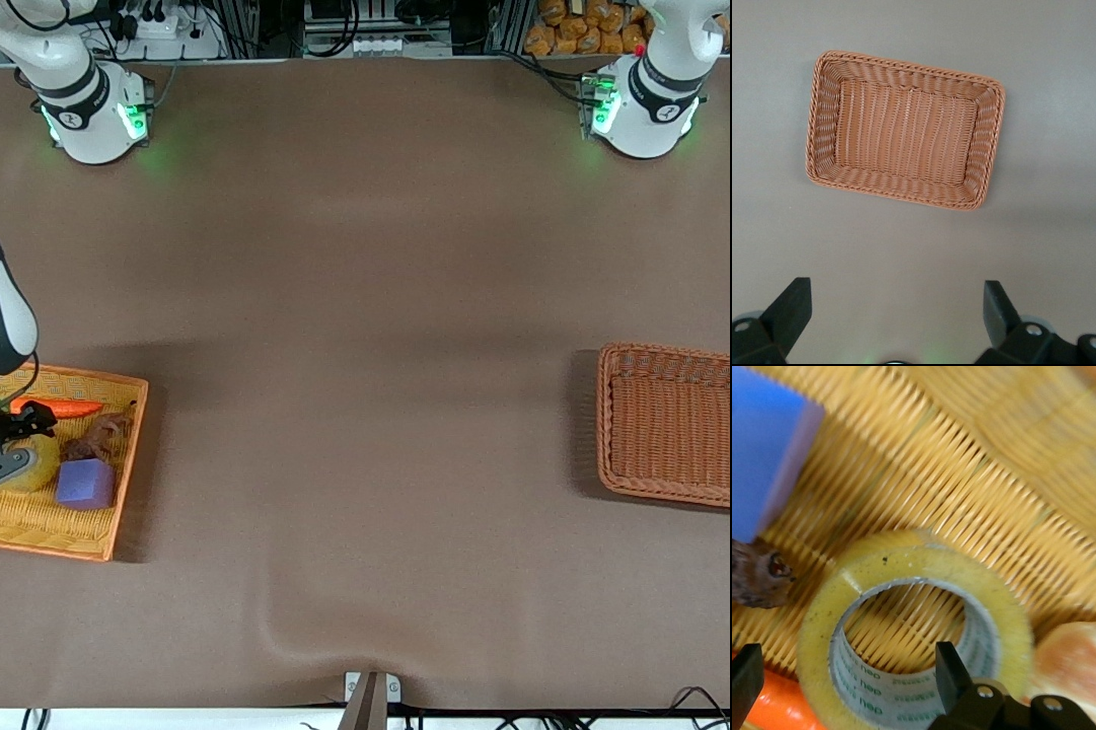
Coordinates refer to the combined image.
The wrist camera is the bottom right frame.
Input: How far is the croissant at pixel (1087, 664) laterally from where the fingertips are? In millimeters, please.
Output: 121 mm to the right
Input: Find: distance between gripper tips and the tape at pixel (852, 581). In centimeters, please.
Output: 4.5 cm
